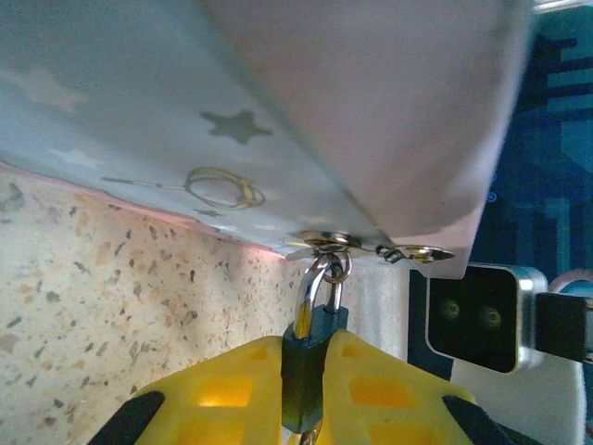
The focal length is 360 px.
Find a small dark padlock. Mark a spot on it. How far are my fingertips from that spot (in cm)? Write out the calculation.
Where the fingertips would meet: pixel (301, 354), depth ≈ 9.3 cm
Small dark padlock: pixel (308, 336), depth ≈ 8.5 cm
Ahead = object depth − fingertip depth = 8.5 − 9.3 = -0.8 cm
Right of the fingertips ≈ 0.1 cm
Down from the fingertips ≈ -0.7 cm
Straight-line distance = √(ahead² + right² + down²) = √((-0.8)² + 0.1² + (-0.7)²) = 1.1 cm
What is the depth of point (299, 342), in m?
0.083
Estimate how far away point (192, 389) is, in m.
0.067
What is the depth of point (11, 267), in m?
0.063
